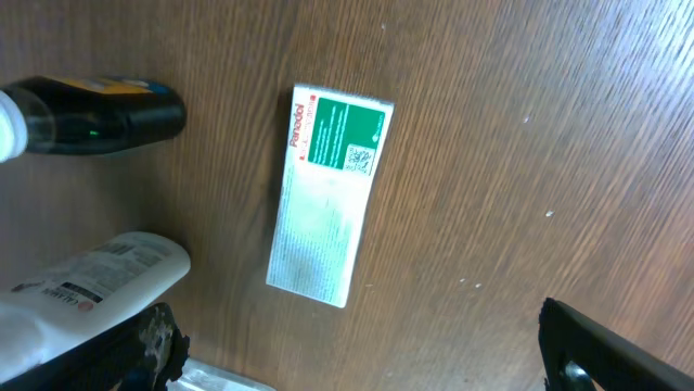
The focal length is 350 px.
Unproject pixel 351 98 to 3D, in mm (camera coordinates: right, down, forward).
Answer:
(4, -47, 172)

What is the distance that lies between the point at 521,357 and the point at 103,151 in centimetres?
27.3

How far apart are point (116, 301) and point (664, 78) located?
30.1 cm

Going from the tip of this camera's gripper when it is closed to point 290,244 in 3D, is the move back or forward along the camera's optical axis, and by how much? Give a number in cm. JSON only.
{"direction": "forward", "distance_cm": 10.9}

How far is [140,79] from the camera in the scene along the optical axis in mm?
214

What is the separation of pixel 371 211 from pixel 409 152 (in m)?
0.043

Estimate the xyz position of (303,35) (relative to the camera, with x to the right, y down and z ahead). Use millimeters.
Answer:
(-23, -88, 194)

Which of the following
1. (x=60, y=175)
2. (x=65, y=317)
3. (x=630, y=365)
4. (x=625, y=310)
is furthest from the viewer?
(x=60, y=175)

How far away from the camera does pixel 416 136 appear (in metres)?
0.198

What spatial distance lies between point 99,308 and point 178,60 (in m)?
0.147

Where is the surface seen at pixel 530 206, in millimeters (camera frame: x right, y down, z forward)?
(105, 7, 197)

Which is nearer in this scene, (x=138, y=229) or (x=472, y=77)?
(x=472, y=77)

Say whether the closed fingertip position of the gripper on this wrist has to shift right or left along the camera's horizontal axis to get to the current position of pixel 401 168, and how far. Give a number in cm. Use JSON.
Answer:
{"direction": "right", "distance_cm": 3.4}

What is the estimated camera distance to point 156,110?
0.639 feet

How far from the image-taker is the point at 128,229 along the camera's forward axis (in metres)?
0.260

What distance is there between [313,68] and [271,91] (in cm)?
2.9

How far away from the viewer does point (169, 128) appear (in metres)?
0.210

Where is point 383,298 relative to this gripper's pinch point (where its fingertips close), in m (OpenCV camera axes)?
(0.026, 0.034, 0.139)

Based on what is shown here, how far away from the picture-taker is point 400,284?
22.8 cm

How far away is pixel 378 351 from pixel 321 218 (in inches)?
4.65

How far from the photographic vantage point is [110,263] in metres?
0.212

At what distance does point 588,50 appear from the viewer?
170 mm

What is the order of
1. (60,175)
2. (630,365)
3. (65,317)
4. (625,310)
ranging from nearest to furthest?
(630,365) → (65,317) → (625,310) → (60,175)

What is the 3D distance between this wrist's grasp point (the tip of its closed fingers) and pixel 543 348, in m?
0.053

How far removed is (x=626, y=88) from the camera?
17.1 centimetres

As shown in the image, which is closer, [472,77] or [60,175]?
[472,77]

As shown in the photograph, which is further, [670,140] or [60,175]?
[60,175]
